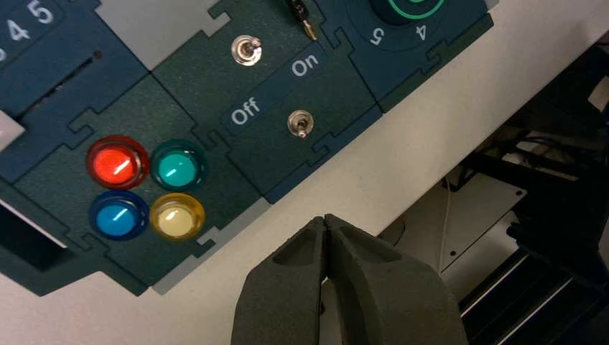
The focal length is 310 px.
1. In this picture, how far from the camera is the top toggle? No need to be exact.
18 cm
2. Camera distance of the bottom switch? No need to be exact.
20 cm
